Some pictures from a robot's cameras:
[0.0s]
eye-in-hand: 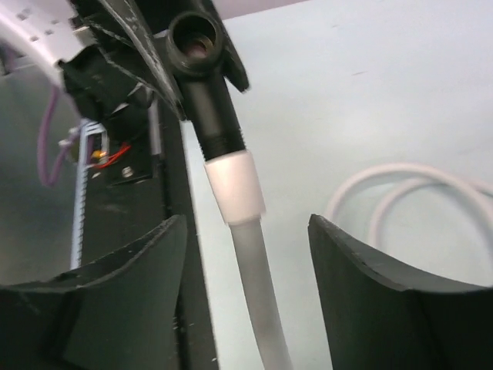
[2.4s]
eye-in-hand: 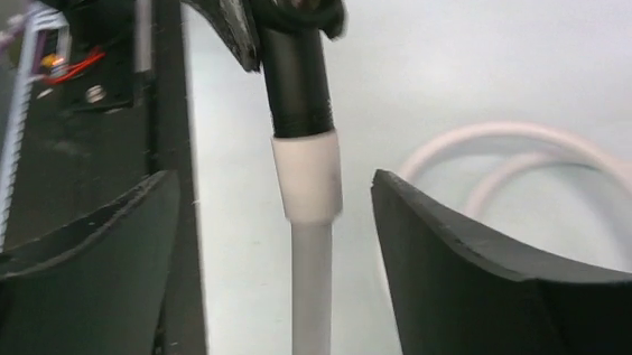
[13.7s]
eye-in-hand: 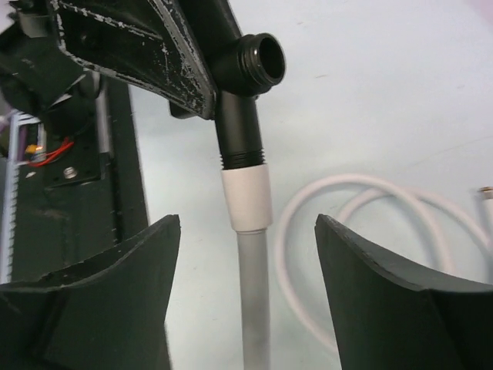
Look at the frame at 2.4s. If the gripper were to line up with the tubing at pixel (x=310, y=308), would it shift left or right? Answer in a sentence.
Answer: I'd say right.
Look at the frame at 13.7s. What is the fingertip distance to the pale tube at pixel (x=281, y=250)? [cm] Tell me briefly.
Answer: Something like 23 cm.
